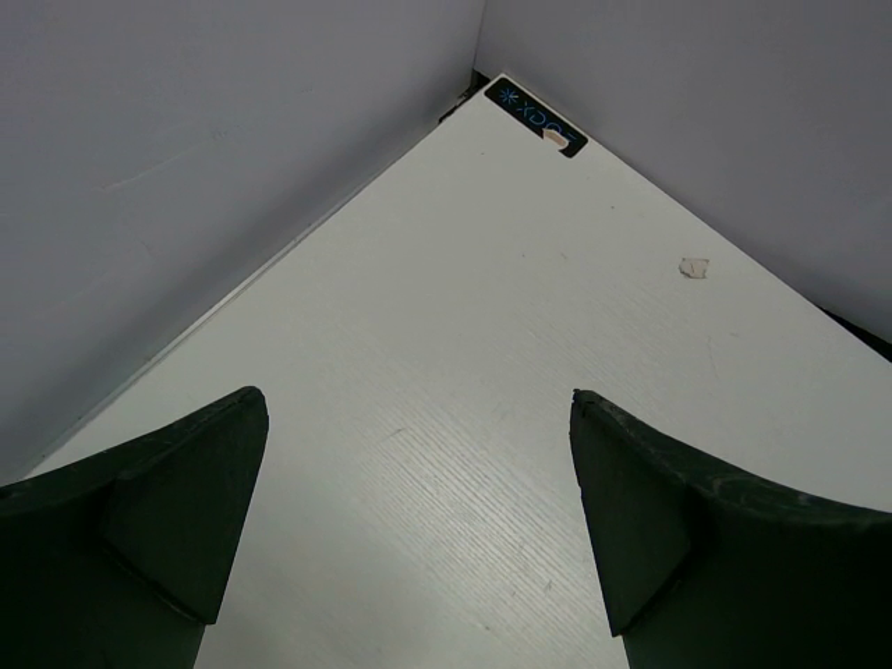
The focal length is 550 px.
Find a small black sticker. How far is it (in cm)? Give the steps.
Pixel: (506, 94)
Endpoints: (492, 84), (581, 149)
Size in pixels = √((581 - 492)² + (149 - 84)²) = 110 px
Actual size ≈ 11.2 cm
Distance from the camera = focal length × actual size / size in pixels = 550 × 11.2 / 110 = 56.0 cm
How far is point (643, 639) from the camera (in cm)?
9.6
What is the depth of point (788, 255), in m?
0.507
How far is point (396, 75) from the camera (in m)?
0.478
